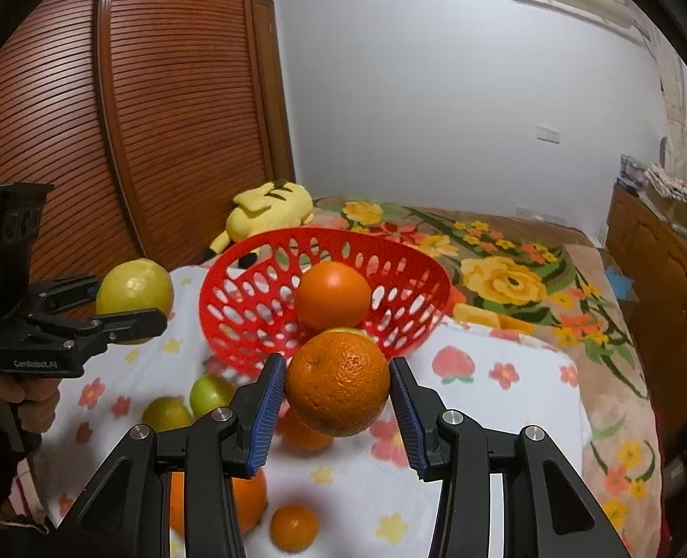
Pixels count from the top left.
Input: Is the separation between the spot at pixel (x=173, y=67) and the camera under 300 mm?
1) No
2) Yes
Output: 1
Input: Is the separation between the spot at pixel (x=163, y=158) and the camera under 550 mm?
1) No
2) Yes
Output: 1
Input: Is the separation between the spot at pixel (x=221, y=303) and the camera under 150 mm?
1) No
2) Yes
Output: 1
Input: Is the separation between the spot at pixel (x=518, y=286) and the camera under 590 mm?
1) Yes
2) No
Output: 2
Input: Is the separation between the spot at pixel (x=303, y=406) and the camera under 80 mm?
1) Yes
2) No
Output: 2
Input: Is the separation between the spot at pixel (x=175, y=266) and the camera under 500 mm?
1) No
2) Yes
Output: 1
